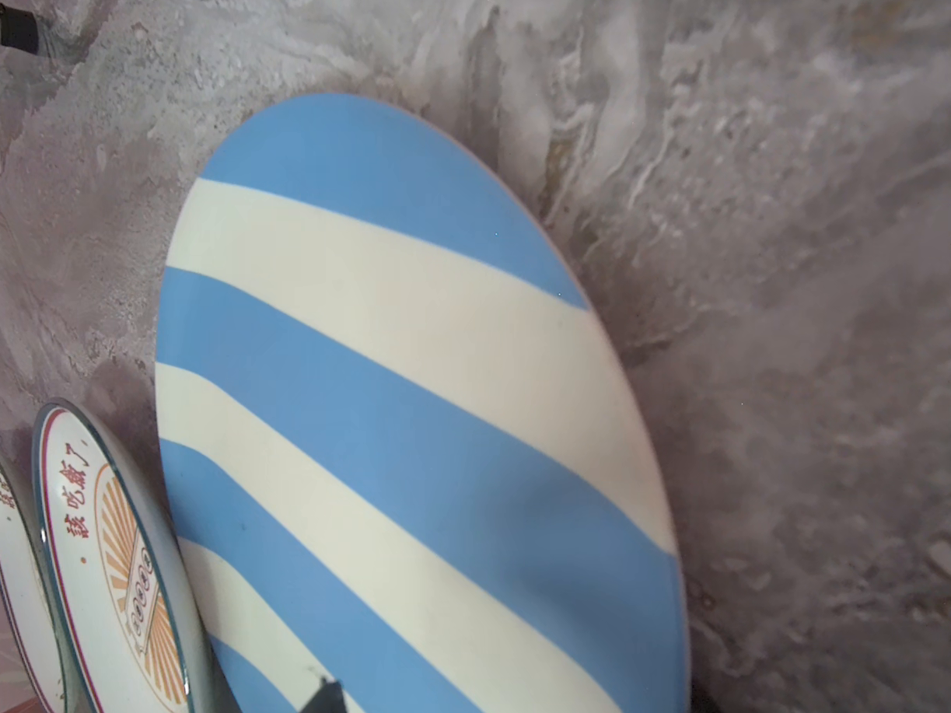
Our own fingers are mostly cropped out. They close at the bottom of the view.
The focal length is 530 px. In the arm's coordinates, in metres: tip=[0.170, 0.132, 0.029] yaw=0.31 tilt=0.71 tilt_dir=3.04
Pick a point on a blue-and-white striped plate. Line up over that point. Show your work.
Blue-and-white striped plate: at (419, 496)
Going straight down, the gripper lands at: (545, 665)
Error right in the image ~ -0.037 m
Error up in the image ~ 0.025 m
Image right, in the arm's axes = (cos(yaw), sin(yaw)) = (cos(0.31), sin(0.31)) = (0.952, 0.305)
Image up, in the arm's axes = (-sin(yaw), cos(yaw)) = (-0.305, 0.952)
Move = error right * image right + error up * image up = -0.037 * (0.952, 0.305) + 0.025 * (-0.305, 0.952) = (-0.043, 0.013) m
New position = tip + move = (0.170, 0.132) + (-0.043, 0.013) = (0.127, 0.145) m
Distance to move = sqrt((-0.043)**2 + 0.013**2) = 0.045 m
Lined up to begin with (within 0.02 m)? 0.045 >= 0.02, so no
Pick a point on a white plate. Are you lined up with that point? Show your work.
White plate: at (113, 561)
Going straight down, the gripper lands at: (545, 665)
Error right in the image ~ -0.290 m
Error up in the image ~ -0.066 m, ignoring height (the point only appears above the landing spot because of the viewpoint)
Image right, in the arm's axes = (cos(yaw), sin(yaw)) = (cos(0.31), sin(0.31)) = (0.952, 0.305)
Image up, in the arm's axes = (-sin(yaw), cos(yaw)) = (-0.305, 0.952)
Move = error right * image right + error up * image up = -0.290 * (0.952, 0.305) + (-0.066) * (-0.305, 0.952) = (-0.256, -0.151) m
New position = tip + move = (0.170, 0.132) + (-0.256, -0.151) = (-0.086, -0.019) m
Distance to move = sqrt((-0.256)**2 + (-0.151)**2) = 0.297 m
Lined up (within 0.02 m)? 0.297 >= 0.02, so no
